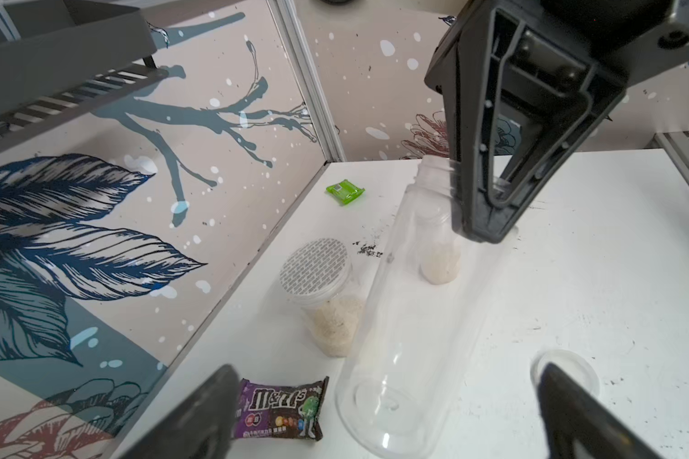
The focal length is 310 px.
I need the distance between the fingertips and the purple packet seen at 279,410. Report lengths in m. 0.32 meters
